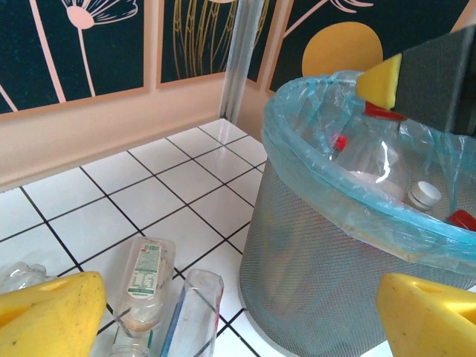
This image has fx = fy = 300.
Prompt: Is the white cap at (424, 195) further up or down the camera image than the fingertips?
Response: up

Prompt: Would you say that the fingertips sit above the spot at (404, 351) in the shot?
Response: yes

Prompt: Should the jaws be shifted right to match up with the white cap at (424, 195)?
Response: yes

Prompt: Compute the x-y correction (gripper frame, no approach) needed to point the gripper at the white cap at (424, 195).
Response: right: 8.5 in; down: 3.7 in

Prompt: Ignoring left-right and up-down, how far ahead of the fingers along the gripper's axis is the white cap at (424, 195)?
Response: 9.1 in

